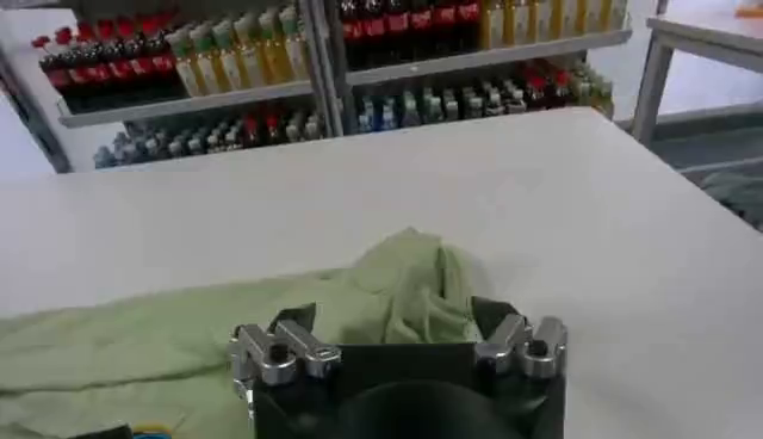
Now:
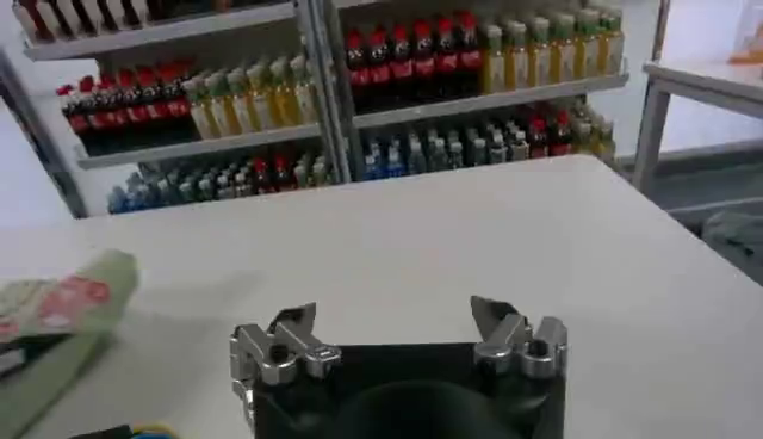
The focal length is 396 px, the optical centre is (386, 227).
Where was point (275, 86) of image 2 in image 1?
[265, 40]
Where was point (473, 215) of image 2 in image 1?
[469, 168]
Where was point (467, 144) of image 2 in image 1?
[464, 104]
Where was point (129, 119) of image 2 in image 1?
[112, 74]
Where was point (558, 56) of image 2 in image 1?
[559, 10]
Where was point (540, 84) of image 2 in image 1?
[540, 40]
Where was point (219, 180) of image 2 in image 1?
[209, 140]
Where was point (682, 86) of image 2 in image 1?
[686, 40]
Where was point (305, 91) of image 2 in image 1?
[296, 45]
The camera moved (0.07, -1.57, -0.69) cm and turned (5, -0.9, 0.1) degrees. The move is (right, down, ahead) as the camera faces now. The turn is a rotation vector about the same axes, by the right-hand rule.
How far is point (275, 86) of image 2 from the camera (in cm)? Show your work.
In image 1: (265, 40)
Lens distortion: small
Without the rotation = (265, 40) rotated by (-5, 0.9, -0.1) degrees = (276, 82)
Disparity in y = 82 − 86 = -4 px, too small to triangulate
Estimated depth ≈ 129.2 cm
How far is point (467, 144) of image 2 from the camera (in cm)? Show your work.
In image 1: (464, 104)
Lens distortion: small
Without the rotation = (464, 104) rotated by (-5, 0.9, -0.1) degrees = (468, 141)
Disparity in y = 141 − 144 = -3 px, too small to triangulate
Estimated depth ≈ 139.8 cm
